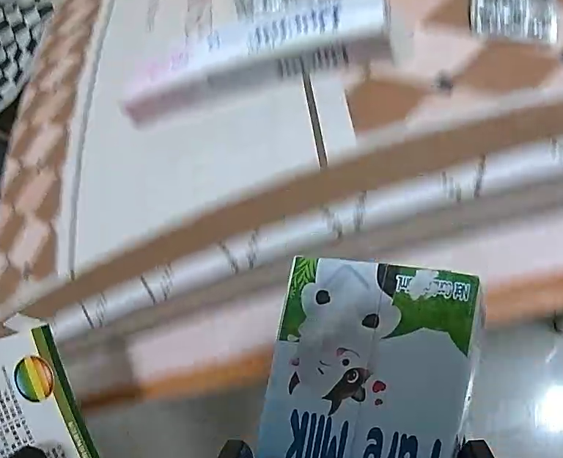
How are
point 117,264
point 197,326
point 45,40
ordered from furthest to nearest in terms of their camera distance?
point 45,40
point 117,264
point 197,326

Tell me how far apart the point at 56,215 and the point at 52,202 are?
0.02 meters

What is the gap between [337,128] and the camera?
0.28m

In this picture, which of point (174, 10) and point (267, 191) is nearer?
point (267, 191)

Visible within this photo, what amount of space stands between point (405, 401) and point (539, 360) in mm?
846

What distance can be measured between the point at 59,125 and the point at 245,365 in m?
0.34

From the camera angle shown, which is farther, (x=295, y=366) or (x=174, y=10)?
(x=174, y=10)

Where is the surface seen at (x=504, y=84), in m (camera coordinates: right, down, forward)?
(0.128, -0.094, 0.241)

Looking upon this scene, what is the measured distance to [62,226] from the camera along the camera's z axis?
37.0 centimetres

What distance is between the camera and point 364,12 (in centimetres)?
25.8

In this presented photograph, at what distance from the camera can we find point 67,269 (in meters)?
0.35

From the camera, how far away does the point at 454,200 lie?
232 mm

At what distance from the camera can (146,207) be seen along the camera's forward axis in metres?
0.32

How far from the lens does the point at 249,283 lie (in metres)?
0.27

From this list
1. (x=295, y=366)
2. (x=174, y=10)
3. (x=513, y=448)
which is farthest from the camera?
(x=513, y=448)

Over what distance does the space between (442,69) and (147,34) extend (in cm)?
29.8

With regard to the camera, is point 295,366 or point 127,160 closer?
point 295,366

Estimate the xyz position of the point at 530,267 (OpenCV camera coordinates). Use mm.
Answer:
(125, 15, 205)

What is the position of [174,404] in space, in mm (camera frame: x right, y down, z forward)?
(-292, 440, 1097)

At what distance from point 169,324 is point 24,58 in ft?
3.45

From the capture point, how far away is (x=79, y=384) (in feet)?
1.01

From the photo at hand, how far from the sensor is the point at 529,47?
243 mm

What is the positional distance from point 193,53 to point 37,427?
26.2cm
